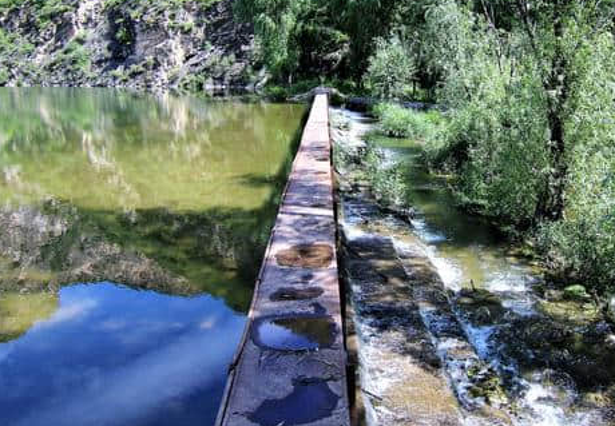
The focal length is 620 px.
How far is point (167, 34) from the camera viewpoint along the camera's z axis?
73.5 meters

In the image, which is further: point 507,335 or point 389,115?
point 389,115

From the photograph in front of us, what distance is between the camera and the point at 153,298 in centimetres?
815

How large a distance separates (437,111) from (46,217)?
13.4m

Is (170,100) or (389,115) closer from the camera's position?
(389,115)

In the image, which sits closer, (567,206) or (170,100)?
(567,206)

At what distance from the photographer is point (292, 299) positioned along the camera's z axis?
6016mm

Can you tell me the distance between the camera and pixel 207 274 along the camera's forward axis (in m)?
9.00

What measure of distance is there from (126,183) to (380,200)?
6.96 meters

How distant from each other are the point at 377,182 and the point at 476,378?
7625mm

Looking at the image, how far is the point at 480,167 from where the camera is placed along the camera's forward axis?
12.3 metres

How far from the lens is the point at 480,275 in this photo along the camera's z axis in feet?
27.9

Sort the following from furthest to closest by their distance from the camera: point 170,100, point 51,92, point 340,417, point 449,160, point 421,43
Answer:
1. point 51,92
2. point 170,100
3. point 421,43
4. point 449,160
5. point 340,417

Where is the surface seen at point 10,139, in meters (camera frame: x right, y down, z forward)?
(-11.95, -2.95, 24.82)

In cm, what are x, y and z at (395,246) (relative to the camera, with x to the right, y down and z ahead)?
(133, 51, 946)

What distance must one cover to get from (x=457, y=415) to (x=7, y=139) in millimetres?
24348

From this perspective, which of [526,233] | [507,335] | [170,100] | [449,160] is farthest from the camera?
[170,100]

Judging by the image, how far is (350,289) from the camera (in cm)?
769

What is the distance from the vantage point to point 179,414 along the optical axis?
17.6 ft

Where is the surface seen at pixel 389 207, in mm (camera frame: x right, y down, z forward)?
(1567, -100, 11867)

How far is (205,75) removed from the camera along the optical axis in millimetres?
65471

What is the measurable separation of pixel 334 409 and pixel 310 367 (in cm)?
62

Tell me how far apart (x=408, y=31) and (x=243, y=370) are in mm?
32687
